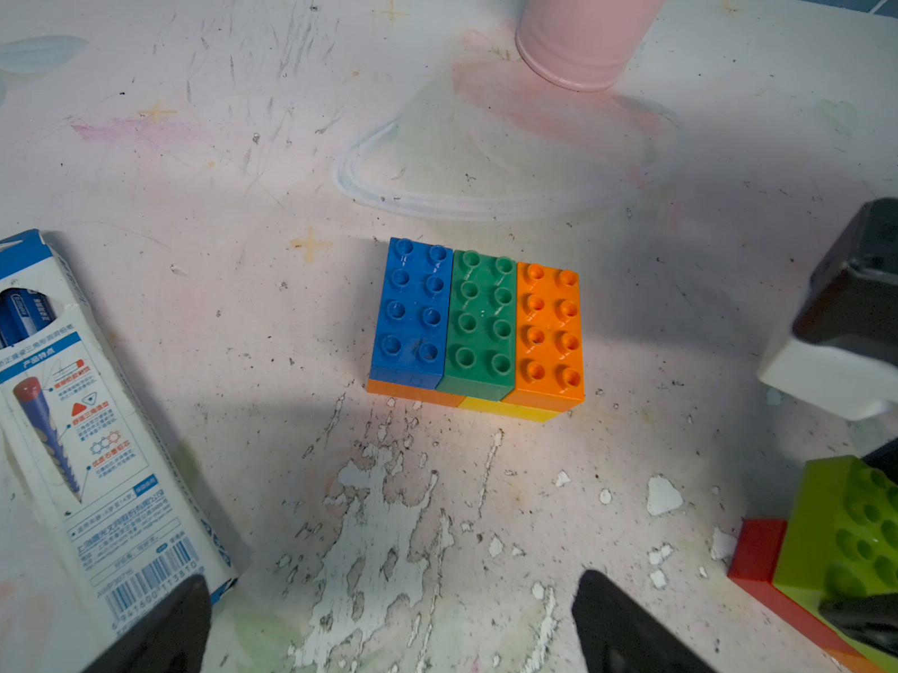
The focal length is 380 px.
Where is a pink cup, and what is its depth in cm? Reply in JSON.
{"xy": [576, 38], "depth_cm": 26.8}
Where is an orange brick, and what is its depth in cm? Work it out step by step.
Position in the image: (377, 386)
Endpoints: (367, 385), (461, 402)
Apparent span = √((461 − 367)² + (402 − 385)²) = 96 px
True span ≈ 4.8 cm
Depth = focal length × true span / apparent span = 380 × 4.8 / 96 = 19.0 cm
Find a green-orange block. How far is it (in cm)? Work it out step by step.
Position in the image: (478, 368)
Endpoints: (449, 321), (515, 330)
Apparent span = √((515 − 449)² + (330 − 321)²) = 67 px
True span ≈ 3.0 cm
Depth = focal length × true span / apparent span = 380 × 3.0 / 67 = 17.0 cm
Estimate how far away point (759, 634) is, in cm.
17.9
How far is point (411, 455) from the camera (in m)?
0.191
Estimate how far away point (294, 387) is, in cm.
19.7
